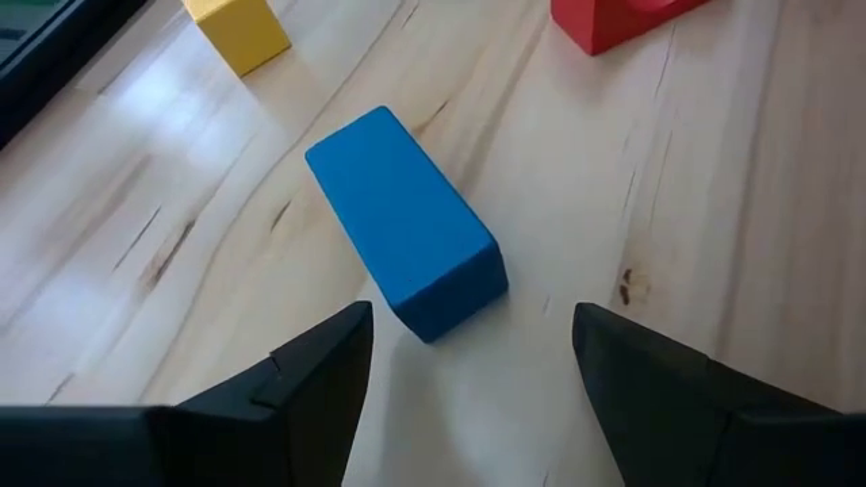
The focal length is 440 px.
**Would the blue block at (x=407, y=223) remain out ahead of the end effector after it moves 0.73 inches forward? Answer in JSON.**
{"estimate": false}

**how much to nudge the hand left or right for the blue block at (x=407, y=223)
Measure in inches. Answer in JSON. Count right as positive.**
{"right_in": -0.7}

